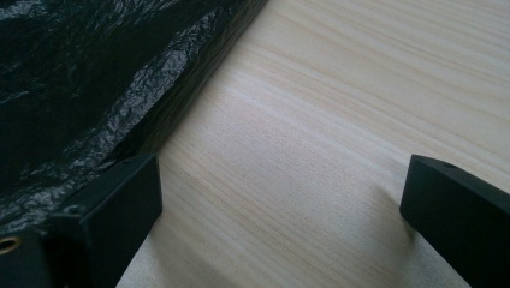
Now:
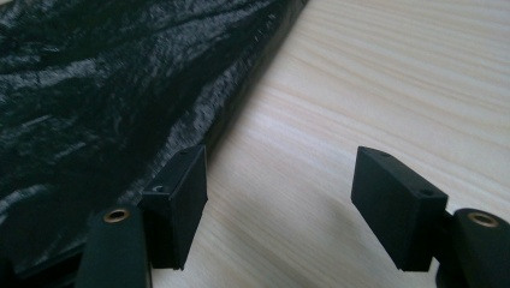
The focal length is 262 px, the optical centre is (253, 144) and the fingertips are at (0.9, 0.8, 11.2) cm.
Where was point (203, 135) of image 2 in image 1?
[167, 91]
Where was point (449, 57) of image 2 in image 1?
[440, 24]
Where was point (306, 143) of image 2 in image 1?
[291, 104]
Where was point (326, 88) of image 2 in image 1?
[313, 48]
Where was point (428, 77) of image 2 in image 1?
[420, 43]
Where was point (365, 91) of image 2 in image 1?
[354, 54]
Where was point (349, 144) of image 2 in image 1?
[339, 108]
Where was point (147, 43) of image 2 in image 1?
out of view
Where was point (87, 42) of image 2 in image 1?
out of view
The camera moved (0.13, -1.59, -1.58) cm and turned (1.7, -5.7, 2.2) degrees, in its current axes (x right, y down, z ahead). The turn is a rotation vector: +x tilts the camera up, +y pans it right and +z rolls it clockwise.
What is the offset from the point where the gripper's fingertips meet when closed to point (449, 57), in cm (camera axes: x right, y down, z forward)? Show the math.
Match in image 1: (440, 24)
Lens distortion: small
Corrected for the turn = (440, 24) rotated by (-1.7, 5.7, -2.2) degrees = (474, 16)
Parallax in y = 16 − 57 = -41 px
Pixels from centre = 16 − 144 = -128 px
Depth = (focal length × move down − pixels from centre × move ahead) / parallax = (262 × (-1.59) − (-128) × (-1.58)) / (-41) = (-416.58 − 202.24) / (-41) = -618.82 / (-41) = 15.1 cm
Right of the camera = (x − centre x) × depth / focal length = (449 − 253) × 15.1 / 262 = 11.3 cm
Down from the camera = (y − centre y) × depth / focal length = (57 − 144) × 15.1 / 262 = -5.0 cm
From the fingertips = (right, down, depth) − fingertips = (11.3, -5.0, 15.1) − (0.9, 0.8, 11.2) = (10.4, -5.8, 3.9) cm
Between the fingers? no
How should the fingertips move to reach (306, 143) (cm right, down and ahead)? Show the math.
Match in image 1: (291, 104)
Lens distortion: small
Corrected for the turn = (291, 104) rotated by (-1.7, 5.7, -2.2) degrees = (316, 109)
Parallax in y = 109 − 143 = -34 px
Pixels from centre = 109 − 144 = -35 px
Depth = (focal length × move down − pixels from centre × move ahead) / parallax = (262 × (-1.59) − (-35) × (-1.58)) / (-34) = (-416.58 − 55.3) / (-34) = -471.88 / (-34) = 13.9 cm
Right of the camera = (x − centre x) × depth / focal length = (306 − 253) × 13.9 / 262 = 2.8 cm
Down from the camera = (y − centre y) × depth / focal length = (143 − 144) × 13.9 / 262 = -0.1 cm
From the fingertips = (right, down, depth) − fingertips = (2.8, -0.1, 13.9) − (0.9, 0.8, 11.2) = (1.9, -0.9, 2.7) cm
Between the fingers? no
